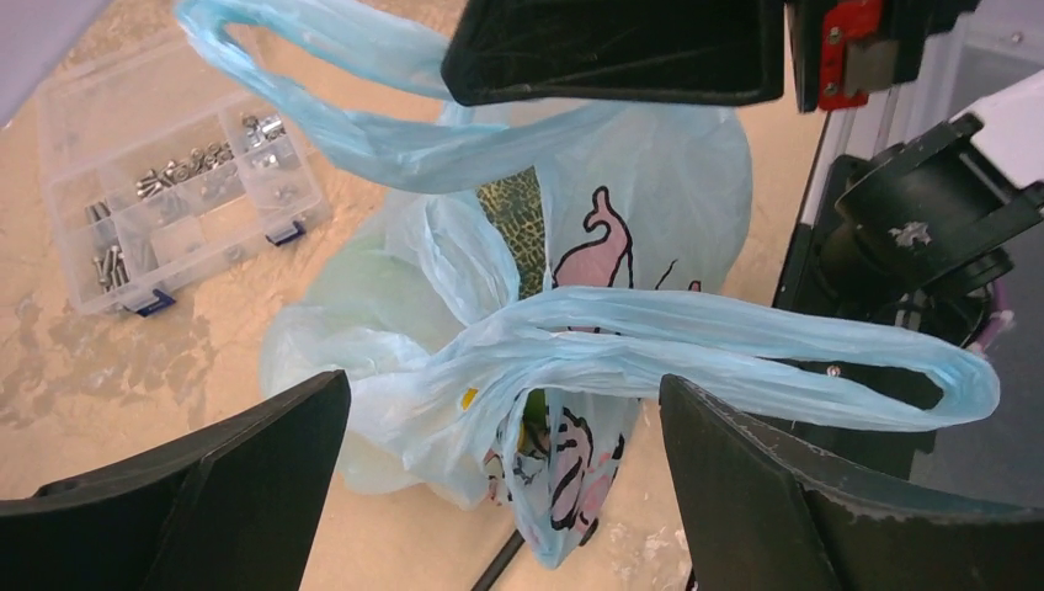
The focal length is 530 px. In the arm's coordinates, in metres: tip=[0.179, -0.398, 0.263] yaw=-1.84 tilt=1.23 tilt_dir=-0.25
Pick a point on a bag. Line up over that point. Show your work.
Bag: at (579, 246)
Where the gripper would land: (515, 415)
Error right in the picture ≈ 0.025 m
Error up in the picture ≈ 0.069 m
Picture right, in the arm's axes = (cos(yaw), sin(yaw)) = (cos(-1.84), sin(-1.84)) = (-0.266, -0.964)
Picture up, in the arm's axes = (-sin(yaw), cos(yaw)) = (0.964, -0.266)
Move = error right × picture right + error up × picture up = 0.025 × (-0.266, -0.964) + 0.069 × (0.964, -0.266) = (0.060, -0.042) m
Target = tip + move = (0.179, -0.398) + (0.060, -0.042) = (0.239, -0.440) m
Length of the move = √(0.060² + (-0.042)²) = 0.073 m
Lined up before the move (within 0.02 m)? 0.073 ≥ 0.02, so no
